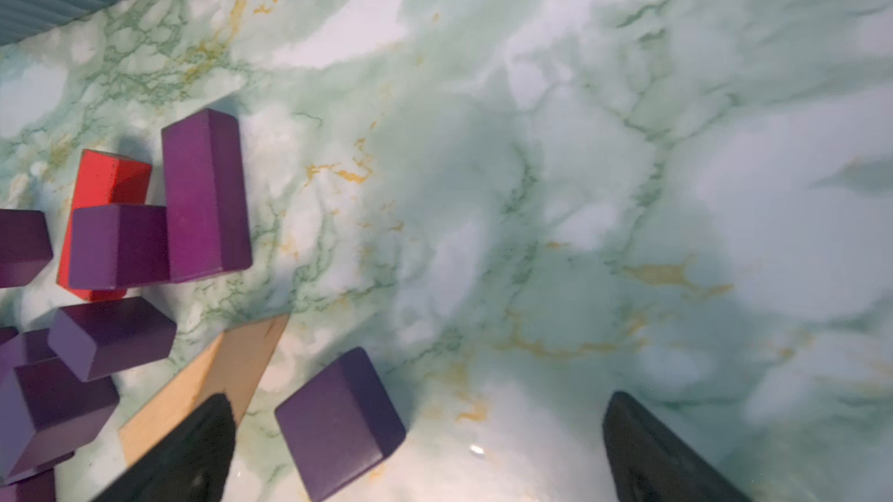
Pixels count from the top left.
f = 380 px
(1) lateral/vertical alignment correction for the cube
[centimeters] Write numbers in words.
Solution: left: two centimetres, down: two centimetres
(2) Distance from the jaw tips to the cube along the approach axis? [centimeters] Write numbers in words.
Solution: one centimetre
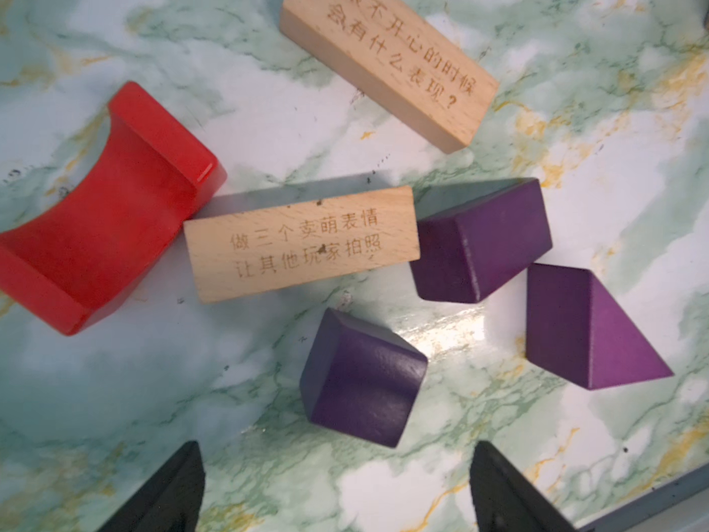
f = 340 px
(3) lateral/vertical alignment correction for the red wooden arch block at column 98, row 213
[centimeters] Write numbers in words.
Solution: left: seven centimetres, up: six centimetres
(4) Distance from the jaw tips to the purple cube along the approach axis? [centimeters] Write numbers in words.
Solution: two centimetres
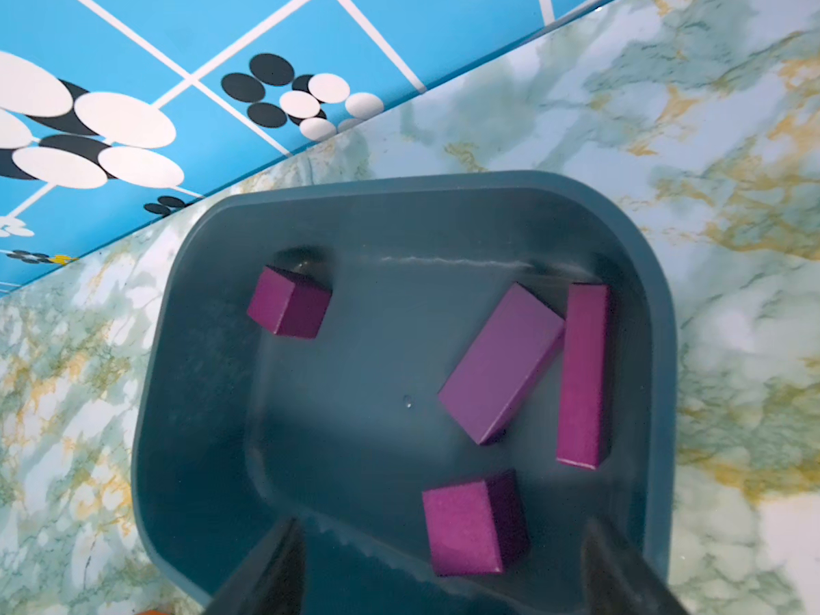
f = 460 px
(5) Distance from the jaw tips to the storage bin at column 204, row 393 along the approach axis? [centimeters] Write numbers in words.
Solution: fourteen centimetres
